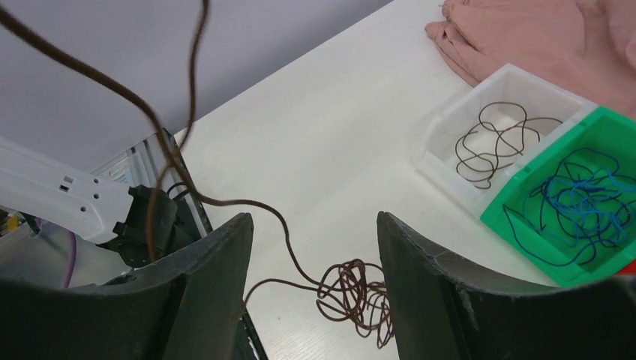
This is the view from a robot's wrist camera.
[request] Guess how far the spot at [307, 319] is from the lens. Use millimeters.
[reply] about 405 mm
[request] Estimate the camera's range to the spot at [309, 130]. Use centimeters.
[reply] about 57.2 cm
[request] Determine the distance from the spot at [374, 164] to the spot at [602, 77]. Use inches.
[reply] about 13.4 in
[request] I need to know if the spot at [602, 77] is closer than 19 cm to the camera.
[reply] nope
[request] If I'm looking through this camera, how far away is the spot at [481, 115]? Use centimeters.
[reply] about 46.8 cm
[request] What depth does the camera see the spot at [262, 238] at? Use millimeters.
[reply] about 483 mm
